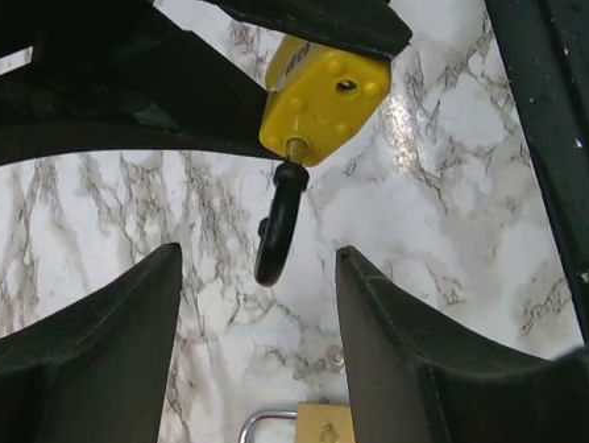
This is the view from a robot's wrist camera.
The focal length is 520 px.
[request] What's the range from the camera to the surface at column 564, row 59? In inches, please. Leave out the unit.
[reply] 13.6
[request] What's the range from the camera to the surface at column 198, row 86? In inches, please. Leave out the unit.
[reply] 6.5
[request] What's the range from the camera to the surface at column 193, row 377? In inches, please. Leave out the unit.
[reply] 16.8
[request] What's the range from the camera to the surface at column 29, row 278? In inches, please. Leave out the unit.
[reply] 21.1
[request] What's the range from the camera to the surface at column 513, row 224? In inches, please. Leave out the unit.
[reply] 13.3
[request] What's the range from the camera to the surface at column 378, row 348? In inches, please. Leave out the unit.
[reply] 3.1
[request] From this vantage point, how far off is the surface at column 283, row 253? In inches, please. Leave out the unit.
[reply] 5.6
[request] what's the real distance the surface at column 513, row 224 to the surface at column 283, row 253
In inches, please. Leave out the unit.
[reply] 9.6
